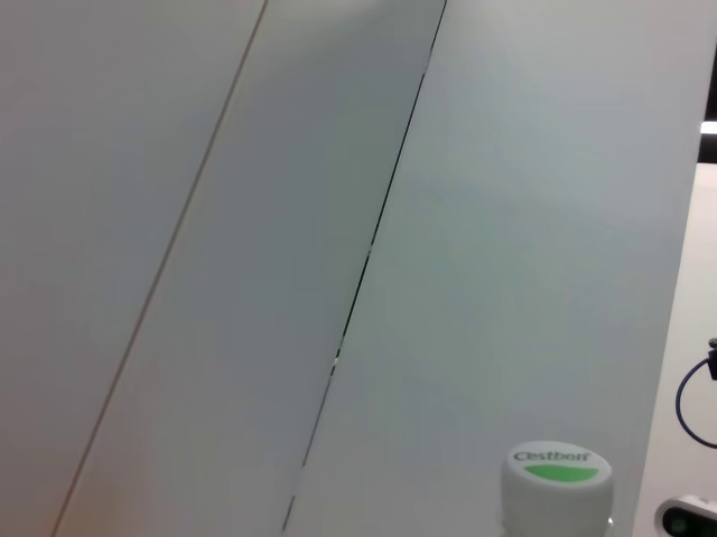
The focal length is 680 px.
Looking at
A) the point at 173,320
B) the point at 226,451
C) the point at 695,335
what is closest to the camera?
the point at 173,320

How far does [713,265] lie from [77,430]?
267.3 centimetres

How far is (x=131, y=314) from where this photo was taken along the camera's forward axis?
55.5 centimetres

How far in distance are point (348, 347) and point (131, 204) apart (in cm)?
46.6

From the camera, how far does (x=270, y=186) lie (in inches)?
27.84

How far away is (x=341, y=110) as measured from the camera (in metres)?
0.822

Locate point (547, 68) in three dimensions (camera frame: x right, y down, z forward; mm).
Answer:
(286, -296, 1002)

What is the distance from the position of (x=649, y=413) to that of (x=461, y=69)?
22.04 inches

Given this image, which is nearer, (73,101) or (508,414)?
(73,101)

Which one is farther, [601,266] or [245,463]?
[601,266]

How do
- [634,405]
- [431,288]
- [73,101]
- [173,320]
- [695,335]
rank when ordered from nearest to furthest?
[73,101] → [173,320] → [634,405] → [431,288] → [695,335]

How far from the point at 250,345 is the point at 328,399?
229 millimetres

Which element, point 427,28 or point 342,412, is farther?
point 427,28

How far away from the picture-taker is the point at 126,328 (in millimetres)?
551

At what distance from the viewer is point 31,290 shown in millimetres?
463

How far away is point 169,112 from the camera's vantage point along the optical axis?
21.78 inches

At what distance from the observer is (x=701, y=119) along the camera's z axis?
3.005ft

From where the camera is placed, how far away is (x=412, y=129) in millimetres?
1030

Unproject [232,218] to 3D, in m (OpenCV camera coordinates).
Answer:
(-0.114, -0.051, 0.657)

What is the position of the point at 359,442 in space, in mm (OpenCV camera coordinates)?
(11, 224, 891)

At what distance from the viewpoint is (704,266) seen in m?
2.667

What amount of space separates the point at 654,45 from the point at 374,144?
1.385 ft

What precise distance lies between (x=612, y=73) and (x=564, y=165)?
0.510 feet
